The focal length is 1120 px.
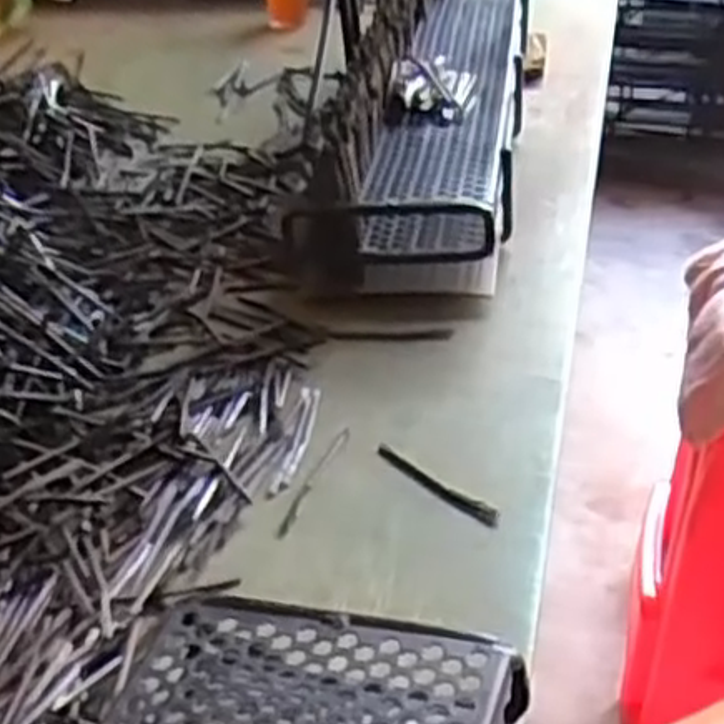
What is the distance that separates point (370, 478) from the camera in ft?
2.15

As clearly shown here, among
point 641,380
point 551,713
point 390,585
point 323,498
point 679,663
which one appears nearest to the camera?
point 390,585

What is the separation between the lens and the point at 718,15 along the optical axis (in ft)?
7.98

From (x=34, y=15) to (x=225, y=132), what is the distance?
526 mm

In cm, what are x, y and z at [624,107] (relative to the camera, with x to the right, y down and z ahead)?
(61.2, -59.0, 261.7)

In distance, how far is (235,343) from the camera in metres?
0.78

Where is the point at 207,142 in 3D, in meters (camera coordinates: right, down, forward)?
(-0.155, -0.220, 1.141)

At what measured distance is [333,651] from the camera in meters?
0.44

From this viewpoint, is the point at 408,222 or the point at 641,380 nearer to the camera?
the point at 408,222

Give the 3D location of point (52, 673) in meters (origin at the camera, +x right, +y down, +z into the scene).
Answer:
(-0.145, 0.146, 0.526)

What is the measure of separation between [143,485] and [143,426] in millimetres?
48

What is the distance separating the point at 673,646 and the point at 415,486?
0.57m

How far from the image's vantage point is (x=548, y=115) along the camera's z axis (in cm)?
114.1

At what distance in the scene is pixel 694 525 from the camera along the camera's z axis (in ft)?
3.43

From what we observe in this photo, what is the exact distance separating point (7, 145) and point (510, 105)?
0.45 metres

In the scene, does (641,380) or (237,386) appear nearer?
(237,386)

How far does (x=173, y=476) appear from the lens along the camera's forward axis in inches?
25.79

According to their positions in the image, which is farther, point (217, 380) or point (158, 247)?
point (158, 247)

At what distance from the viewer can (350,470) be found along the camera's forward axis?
26.07 inches

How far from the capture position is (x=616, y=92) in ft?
8.54

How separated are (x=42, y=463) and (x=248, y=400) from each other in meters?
0.13

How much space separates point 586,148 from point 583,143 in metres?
0.01

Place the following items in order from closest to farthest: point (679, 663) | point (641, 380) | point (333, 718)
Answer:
point (333, 718)
point (679, 663)
point (641, 380)
